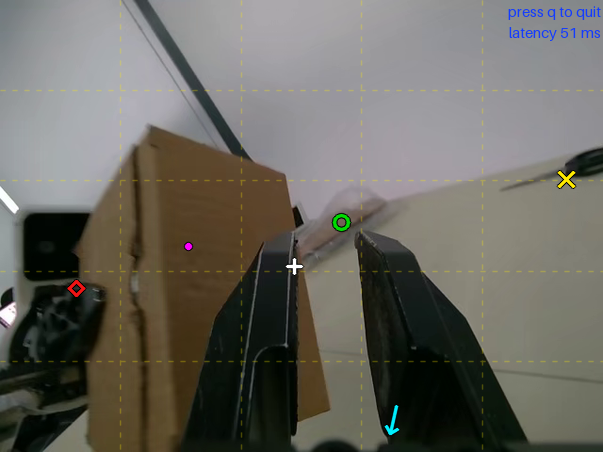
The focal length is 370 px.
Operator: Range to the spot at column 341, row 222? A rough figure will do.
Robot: 0.75 meters.
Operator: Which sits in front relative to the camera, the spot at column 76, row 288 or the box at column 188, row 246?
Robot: The box at column 188, row 246 is the nearer one.
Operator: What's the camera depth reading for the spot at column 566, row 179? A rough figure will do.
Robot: Roughly 0.51 meters.
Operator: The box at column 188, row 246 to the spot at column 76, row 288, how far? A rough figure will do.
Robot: Somewhere around 0.09 meters.
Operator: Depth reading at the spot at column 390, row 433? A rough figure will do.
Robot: The depth is 0.07 meters.
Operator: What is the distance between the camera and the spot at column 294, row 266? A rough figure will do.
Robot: Its depth is about 0.08 meters.
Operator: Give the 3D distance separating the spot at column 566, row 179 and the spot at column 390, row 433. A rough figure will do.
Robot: roughly 0.56 meters
